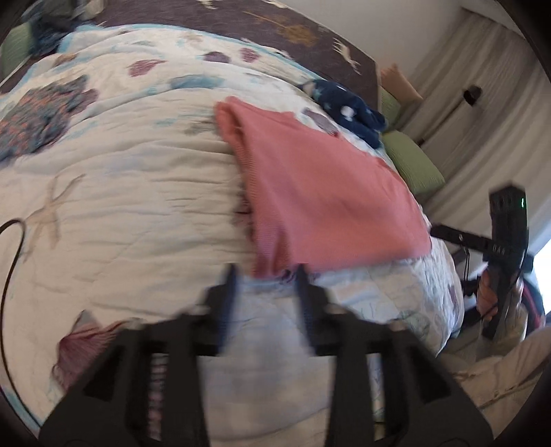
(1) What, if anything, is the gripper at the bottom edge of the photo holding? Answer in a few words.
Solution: nothing
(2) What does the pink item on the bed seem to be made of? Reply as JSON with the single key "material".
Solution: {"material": "fabric"}
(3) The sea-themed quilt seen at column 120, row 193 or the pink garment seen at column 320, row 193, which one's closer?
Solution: sea-themed quilt
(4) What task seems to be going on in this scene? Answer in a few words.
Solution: folding laundry on a bed
